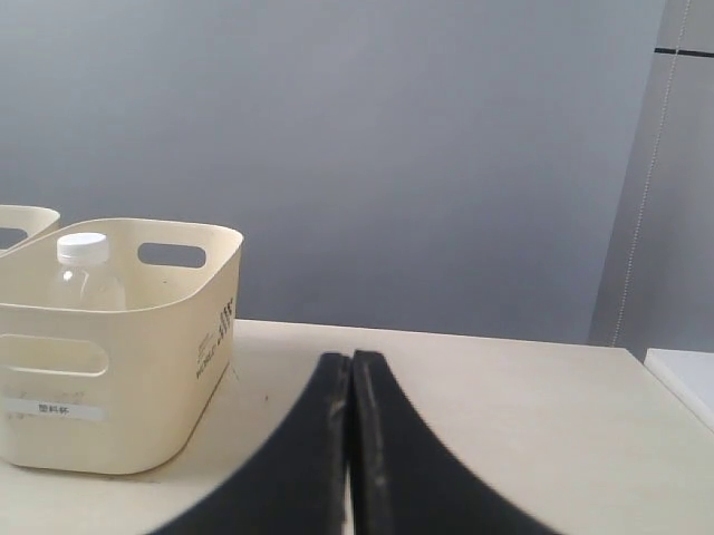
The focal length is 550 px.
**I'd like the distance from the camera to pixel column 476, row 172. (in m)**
0.996 m.

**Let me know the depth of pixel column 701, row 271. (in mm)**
1056 mm.

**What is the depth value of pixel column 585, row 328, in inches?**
43.0 in.

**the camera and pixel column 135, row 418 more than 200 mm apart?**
Yes.

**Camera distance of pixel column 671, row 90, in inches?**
37.8 in.

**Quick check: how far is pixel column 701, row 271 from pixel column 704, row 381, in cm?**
49.8 cm.

